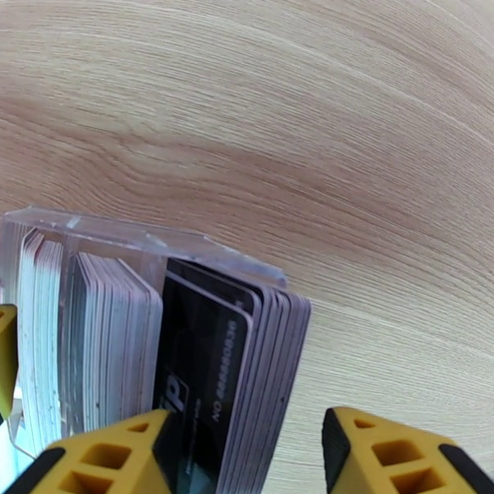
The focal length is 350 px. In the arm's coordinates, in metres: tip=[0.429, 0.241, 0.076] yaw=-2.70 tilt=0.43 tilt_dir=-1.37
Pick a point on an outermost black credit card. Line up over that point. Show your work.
Outermost black credit card: at (203, 336)
Spot straight below the gripper: (254, 425)
Error right in the image ≈ -0.013 m
Error up in the image ≈ 0.028 m
Image right, in the arm's axes = (cos(yaw), sin(yaw)) = (cos(-2.70), sin(-2.70)) = (-0.904, -0.427)
Image up, in the arm's axes = (-sin(yaw), cos(yaw)) = (0.427, -0.904)
Move = error right × image right + error up × image up = -0.013 × (-0.904, -0.427) + 0.028 × (0.427, -0.904) = (0.024, -0.020) m
Target = tip + move = (0.429, 0.241) + (0.024, -0.020) = (0.453, 0.221) m
Length of the move = √(0.024² + (-0.020)²) = 0.031 m
Lined up to begin with (within 0.02 m)? 0.031 ≥ 0.02, so no
